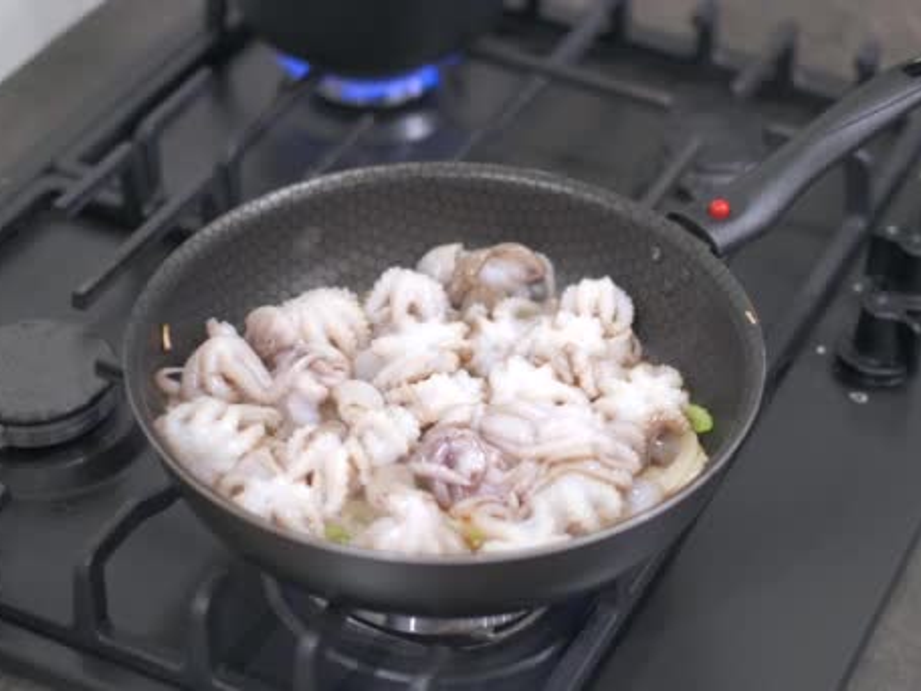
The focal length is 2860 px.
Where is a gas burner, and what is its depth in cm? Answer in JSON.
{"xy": [449, 625], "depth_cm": 121.9}
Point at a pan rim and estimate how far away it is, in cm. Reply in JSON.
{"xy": [445, 168], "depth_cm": 133.0}
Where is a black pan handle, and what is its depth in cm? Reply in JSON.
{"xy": [819, 148], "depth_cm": 131.9}
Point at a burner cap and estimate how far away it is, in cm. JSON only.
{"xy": [37, 382], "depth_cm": 131.7}
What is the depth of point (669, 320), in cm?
130.8
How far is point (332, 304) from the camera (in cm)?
129.3
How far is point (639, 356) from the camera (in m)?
1.301
